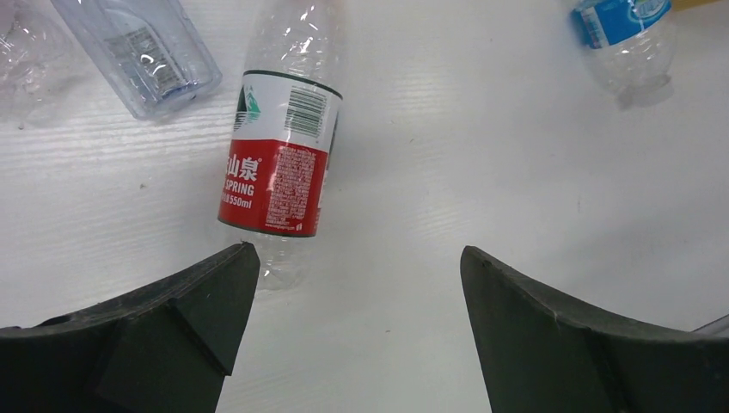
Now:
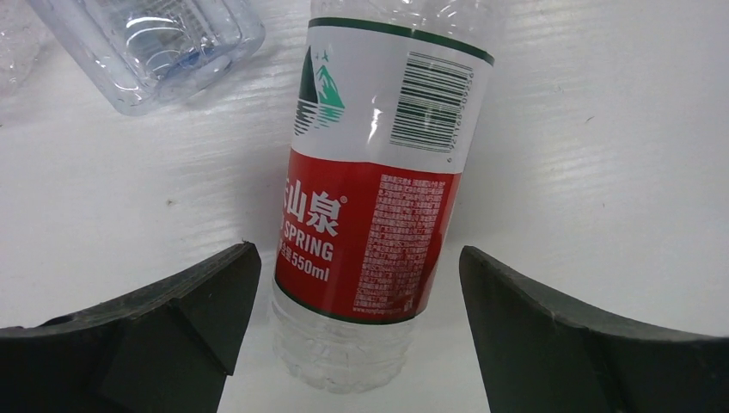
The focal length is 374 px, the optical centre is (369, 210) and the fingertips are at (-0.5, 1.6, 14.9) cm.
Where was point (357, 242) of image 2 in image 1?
[267, 183]
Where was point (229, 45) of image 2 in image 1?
[202, 83]
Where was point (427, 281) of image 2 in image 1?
[313, 215]
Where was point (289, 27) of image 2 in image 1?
[231, 79]
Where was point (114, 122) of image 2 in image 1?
[109, 130]
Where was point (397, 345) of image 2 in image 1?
[295, 253]
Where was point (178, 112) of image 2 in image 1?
[155, 125]
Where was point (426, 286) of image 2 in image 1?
[313, 219]
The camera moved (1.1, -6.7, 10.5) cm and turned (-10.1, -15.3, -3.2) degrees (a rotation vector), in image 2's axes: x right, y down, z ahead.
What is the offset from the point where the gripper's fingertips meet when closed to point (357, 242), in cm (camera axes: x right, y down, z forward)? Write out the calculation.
Match in image 1: (267, 183)
Lens distortion: small
Without the rotation = (267, 183) rotated by (10.1, 15.3, 3.2) degrees = (372, 114)
Parallax in y = 114 - 242 = -128 px
Pixels from centre = 114 - 210 = -96 px
Depth = (focal length · move down - pixels from centre · move ahead) / parallax = (374 · (-6.7) - (-96) · 10.5) / (-128) = (-2505.8 - (-1008)) / (-128) = -1497.8 / (-128) = 11.7 cm
Right of the camera = (x - centre x) · depth / focal length = (357 - 369) · 11.7 / 374 = -0.4 cm
Down from the camera = (y - centre y) · depth / focal length = (242 - 210) · 11.7 / 374 = 1.0 cm
Offset = (right, down, depth) - fingertips = (-0.4, 1.0, 11.7) - (-0.5, 1.6, 14.9) = (0.1, -0.6, -3.2) cm
Between the fingers? no
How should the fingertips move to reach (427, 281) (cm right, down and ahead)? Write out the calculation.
Match in image 1: (313, 215)
Lens distortion: small
Without the rotation = (313, 215) rotated by (10.1, 15.3, 3.2) degrees = (415, 148)
Parallax in y = 148 - 281 = -133 px
Pixels from centre = 148 - 210 = -62 px
Depth = (focal length · move down - pixels from centre · move ahead) / parallax = (374 · (-6.7) - (-62) · 10.5) / (-133) = (-2505.8 - (-651)) / (-133) = -1854.8 / (-133) = 13.9 cm
Right of the camera = (x - centre x) · depth / focal length = (427 - 369) · 13.9 / 374 = 2.2 cm
Down from the camera = (y - centre y) · depth / focal length = (281 - 210) · 13.9 / 374 = 2.6 cm
Offset = (right, down, depth) - fingertips = (2.2, 2.6, 13.9) - (-0.5, 1.6, 14.9) = (2.7, 1.0, -1.0) cm
Between the fingers? maybe
